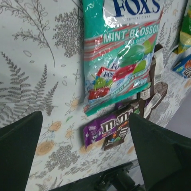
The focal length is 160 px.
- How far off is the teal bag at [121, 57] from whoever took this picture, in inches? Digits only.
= 8
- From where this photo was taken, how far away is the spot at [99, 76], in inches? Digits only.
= 8
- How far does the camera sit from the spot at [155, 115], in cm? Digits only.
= 50
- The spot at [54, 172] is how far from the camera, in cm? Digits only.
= 28
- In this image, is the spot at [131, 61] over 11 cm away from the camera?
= yep
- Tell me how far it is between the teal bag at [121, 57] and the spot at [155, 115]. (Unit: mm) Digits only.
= 363
